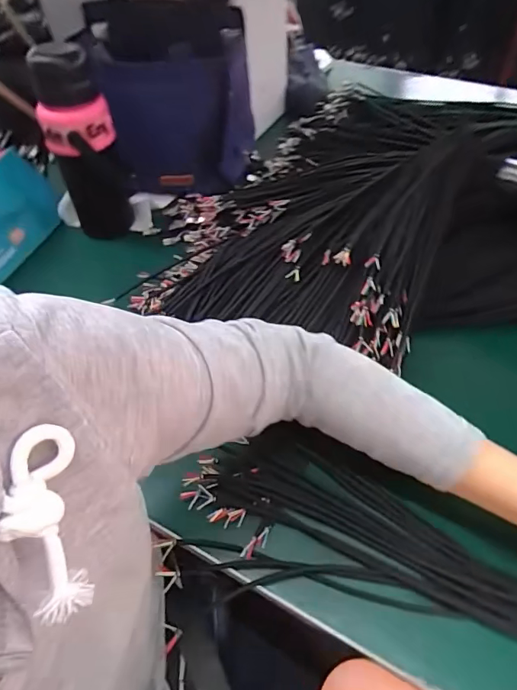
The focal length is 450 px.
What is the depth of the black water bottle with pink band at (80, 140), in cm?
56.4
